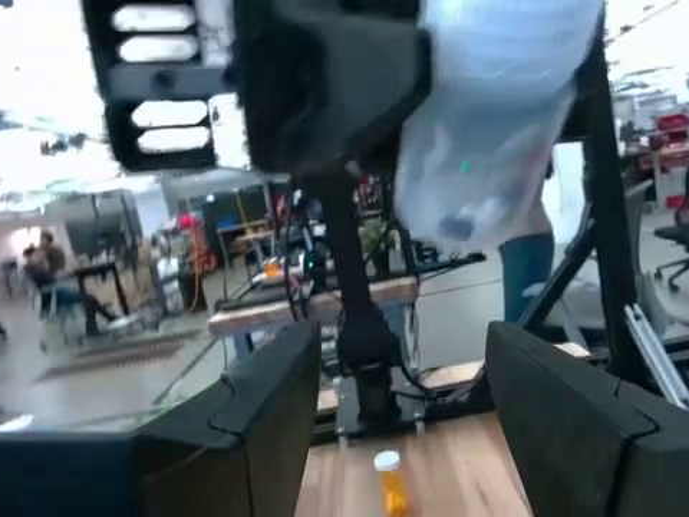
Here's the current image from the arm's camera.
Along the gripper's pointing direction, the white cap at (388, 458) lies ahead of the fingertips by 28.9 centimeters.
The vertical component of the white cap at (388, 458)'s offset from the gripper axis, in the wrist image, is 30.2 centimeters down.
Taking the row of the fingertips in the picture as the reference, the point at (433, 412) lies below it.
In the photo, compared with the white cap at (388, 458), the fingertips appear higher.
